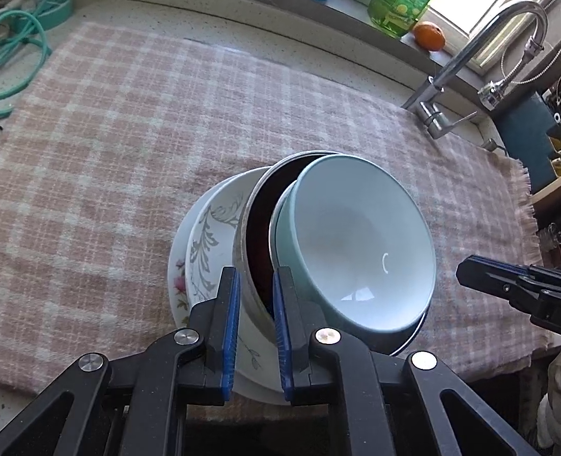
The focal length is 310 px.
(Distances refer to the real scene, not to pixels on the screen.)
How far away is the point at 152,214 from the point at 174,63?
0.20 m

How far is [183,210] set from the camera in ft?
0.86

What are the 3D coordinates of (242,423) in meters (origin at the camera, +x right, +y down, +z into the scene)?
(-0.027, 0.160, 0.217)

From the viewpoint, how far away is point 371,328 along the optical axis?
14.5cm

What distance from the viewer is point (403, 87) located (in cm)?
59.2

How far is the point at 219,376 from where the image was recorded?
7.1 cm

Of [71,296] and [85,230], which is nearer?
[71,296]

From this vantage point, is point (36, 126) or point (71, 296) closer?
point (71, 296)

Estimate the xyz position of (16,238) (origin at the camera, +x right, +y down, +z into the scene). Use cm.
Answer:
(-21.5, 1.5, 18.9)

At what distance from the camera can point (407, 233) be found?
20.1cm

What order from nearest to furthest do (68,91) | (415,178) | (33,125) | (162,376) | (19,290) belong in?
(162,376), (19,290), (33,125), (68,91), (415,178)

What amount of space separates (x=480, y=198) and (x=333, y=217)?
0.44 meters

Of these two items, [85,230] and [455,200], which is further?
[455,200]

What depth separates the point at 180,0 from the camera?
0.41 meters

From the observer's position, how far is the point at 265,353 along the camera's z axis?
0.666 feet

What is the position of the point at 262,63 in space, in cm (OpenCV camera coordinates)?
(-2.2, -22.4, 38.7)

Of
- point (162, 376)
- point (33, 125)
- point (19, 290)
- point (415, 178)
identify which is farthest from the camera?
point (415, 178)

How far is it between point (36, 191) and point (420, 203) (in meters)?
0.44

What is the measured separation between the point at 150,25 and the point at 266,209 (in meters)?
0.41

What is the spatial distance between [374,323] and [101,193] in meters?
0.23

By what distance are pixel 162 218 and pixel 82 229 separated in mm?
70

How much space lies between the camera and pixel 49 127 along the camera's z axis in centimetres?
23.2

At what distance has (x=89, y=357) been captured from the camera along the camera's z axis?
0.214 ft
